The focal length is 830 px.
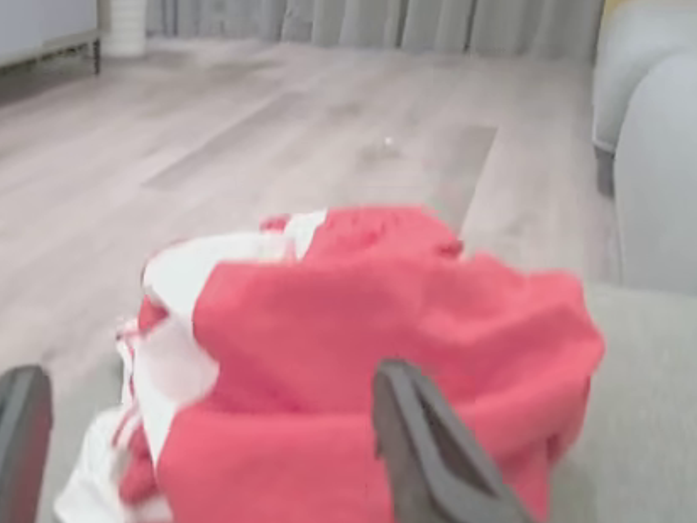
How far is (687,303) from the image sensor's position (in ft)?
1.705

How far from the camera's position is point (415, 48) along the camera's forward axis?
3.986 m

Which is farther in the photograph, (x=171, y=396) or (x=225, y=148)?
(x=225, y=148)

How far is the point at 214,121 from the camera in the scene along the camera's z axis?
251.8 cm

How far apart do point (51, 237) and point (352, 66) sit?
7.076ft

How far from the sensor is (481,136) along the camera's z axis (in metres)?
2.493

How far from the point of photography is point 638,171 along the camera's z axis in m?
1.352

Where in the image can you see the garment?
(357, 435)

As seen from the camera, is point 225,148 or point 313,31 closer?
point 225,148

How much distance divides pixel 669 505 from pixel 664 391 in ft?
0.293

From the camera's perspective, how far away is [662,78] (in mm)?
1562

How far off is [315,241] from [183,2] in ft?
13.321

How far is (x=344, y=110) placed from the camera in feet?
8.917

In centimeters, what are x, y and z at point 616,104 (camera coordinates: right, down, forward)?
(57.9, -34.4, 196.6)

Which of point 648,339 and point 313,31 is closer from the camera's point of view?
point 648,339

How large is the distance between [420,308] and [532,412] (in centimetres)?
4.9

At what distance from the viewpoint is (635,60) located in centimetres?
195.1

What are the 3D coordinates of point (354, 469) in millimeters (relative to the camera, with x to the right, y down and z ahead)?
(2, 65, 257)
